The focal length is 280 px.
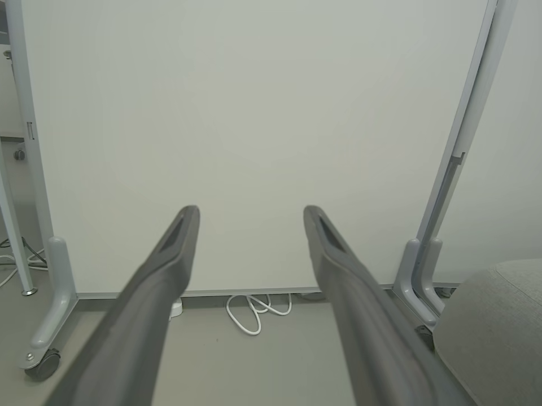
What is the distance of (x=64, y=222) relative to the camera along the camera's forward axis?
62.6cm

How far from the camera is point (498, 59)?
0.655 meters

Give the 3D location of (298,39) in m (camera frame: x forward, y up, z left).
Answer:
(0.564, 0.344, -0.058)

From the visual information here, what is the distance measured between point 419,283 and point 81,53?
108.0 centimetres

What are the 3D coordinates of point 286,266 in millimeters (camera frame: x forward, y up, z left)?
(787, -179, -44)

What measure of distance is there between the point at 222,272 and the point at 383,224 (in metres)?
0.471

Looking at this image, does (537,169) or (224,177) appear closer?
(224,177)

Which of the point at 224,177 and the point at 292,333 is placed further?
the point at 292,333

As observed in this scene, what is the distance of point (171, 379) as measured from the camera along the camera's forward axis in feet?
1.996

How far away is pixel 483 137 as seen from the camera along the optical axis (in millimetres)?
737

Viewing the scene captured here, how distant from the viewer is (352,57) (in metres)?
0.597

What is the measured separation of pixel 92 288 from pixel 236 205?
446mm

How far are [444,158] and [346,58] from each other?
388 millimetres

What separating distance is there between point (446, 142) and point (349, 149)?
0.890 feet

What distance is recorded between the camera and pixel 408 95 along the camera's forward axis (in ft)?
2.150

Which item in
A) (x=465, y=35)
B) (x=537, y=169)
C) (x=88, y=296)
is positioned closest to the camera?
(x=465, y=35)

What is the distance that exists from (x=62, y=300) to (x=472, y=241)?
3.889 ft

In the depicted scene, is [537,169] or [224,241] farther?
[537,169]

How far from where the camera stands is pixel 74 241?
2.126ft

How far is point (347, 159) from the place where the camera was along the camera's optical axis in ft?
2.269

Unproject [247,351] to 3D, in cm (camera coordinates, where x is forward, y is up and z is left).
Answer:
(69.9, -37.4, 6.0)

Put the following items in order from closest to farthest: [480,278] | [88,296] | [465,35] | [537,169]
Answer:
1. [480,278]
2. [465,35]
3. [88,296]
4. [537,169]

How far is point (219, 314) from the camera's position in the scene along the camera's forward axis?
798mm
